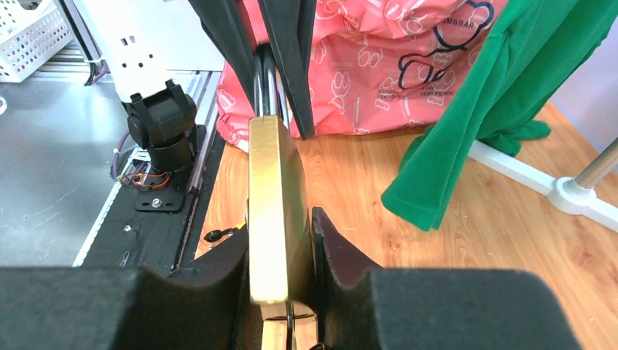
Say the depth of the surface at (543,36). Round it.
around 32 cm
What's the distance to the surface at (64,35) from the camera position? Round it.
around 78 cm
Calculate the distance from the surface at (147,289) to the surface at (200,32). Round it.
around 74 cm
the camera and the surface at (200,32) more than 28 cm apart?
yep
